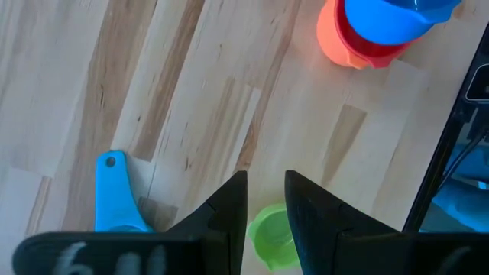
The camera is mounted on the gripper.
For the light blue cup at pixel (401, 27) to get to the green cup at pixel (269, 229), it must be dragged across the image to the left.
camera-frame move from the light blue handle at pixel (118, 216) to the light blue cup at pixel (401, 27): 23.4 cm right, 15.3 cm up and 7.2 cm back
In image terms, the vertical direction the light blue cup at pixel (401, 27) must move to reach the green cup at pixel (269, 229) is down.
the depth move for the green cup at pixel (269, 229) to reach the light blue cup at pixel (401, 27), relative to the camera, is closer
